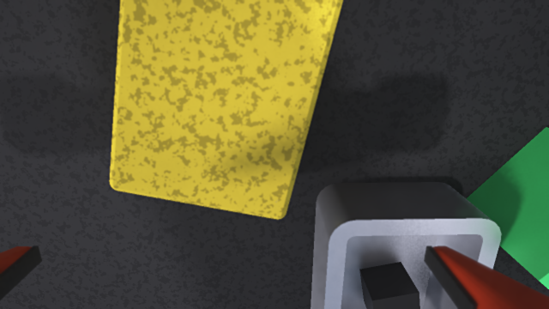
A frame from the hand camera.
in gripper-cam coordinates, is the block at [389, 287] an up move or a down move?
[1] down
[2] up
[1] down
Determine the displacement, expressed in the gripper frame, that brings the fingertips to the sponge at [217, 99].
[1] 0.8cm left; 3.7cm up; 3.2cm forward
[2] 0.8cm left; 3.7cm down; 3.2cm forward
[1] 0.8cm left; 3.7cm up; 3.2cm forward
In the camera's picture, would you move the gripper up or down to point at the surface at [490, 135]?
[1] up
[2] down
[1] up
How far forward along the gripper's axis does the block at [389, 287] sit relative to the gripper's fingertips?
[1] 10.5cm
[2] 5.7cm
[2] 5.7cm
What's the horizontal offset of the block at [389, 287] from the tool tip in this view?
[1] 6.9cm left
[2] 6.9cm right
[2] 6.9cm right
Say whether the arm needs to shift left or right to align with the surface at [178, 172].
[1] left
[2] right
[1] left
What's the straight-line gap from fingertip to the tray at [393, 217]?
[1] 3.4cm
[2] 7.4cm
[2] 7.4cm
